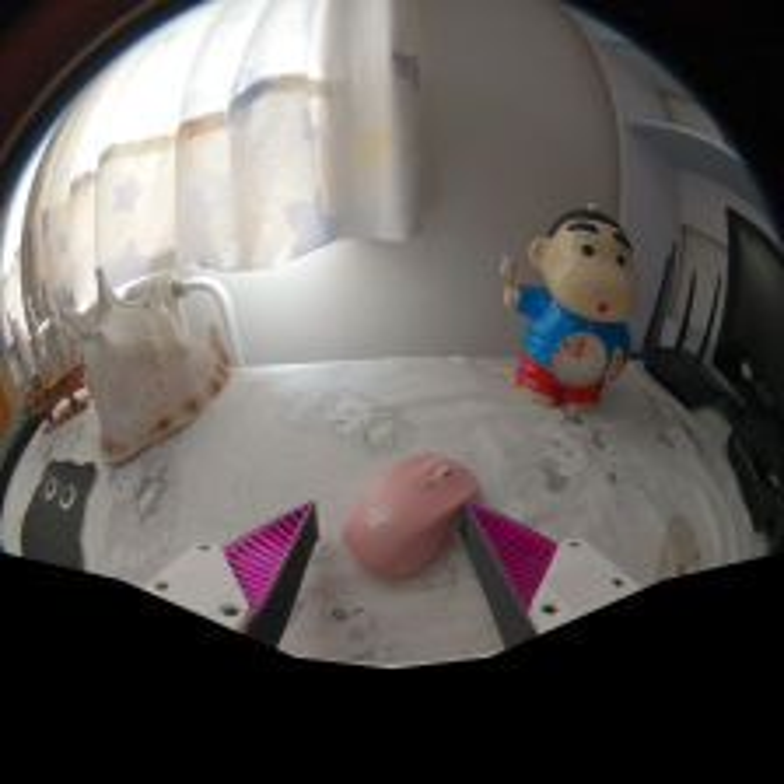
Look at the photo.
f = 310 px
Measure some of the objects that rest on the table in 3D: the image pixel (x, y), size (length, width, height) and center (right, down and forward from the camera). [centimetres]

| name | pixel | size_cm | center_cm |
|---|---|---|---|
| pink computer mouse | [411, 509] | [9.4, 6.0, 3.0] | [1.3, 8.4, 19.8] |

